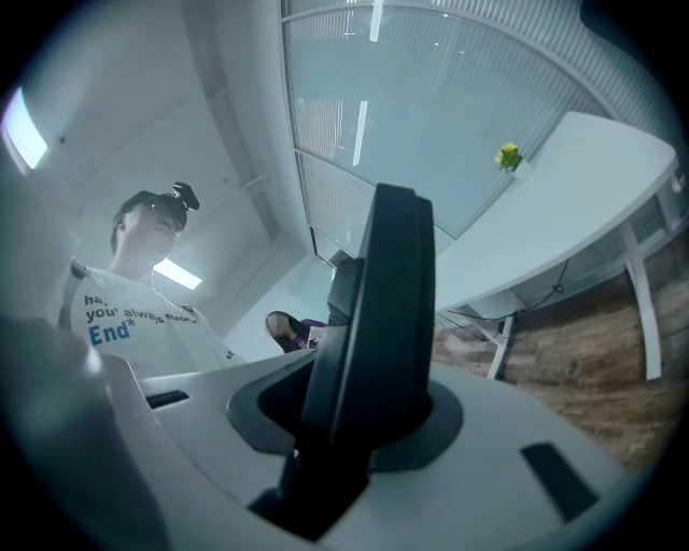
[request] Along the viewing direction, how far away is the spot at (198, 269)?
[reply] 2.05 m
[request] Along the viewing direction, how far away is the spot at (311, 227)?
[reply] 2.24 m
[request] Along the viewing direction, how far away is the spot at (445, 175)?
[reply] 0.71 m
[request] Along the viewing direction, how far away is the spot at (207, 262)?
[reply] 2.13 m
